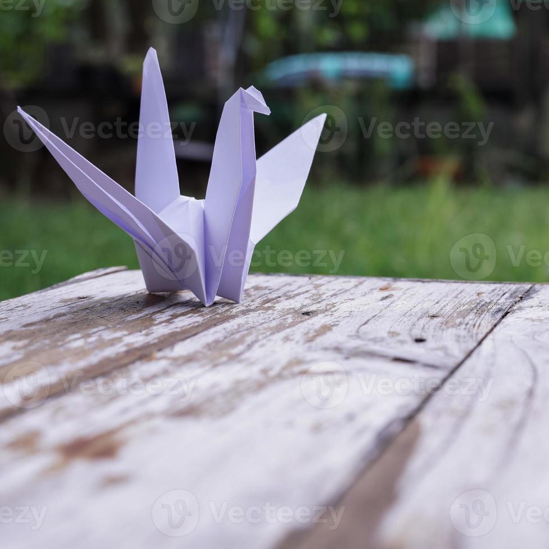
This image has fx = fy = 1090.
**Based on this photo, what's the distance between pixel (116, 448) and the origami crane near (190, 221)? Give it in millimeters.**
135mm

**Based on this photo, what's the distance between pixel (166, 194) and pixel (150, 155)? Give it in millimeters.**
16mm

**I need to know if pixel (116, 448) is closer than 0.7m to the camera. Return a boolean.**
true

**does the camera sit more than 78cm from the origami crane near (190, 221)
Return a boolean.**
false

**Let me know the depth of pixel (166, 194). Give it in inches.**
15.7in

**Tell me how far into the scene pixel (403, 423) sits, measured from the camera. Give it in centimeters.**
27.1cm

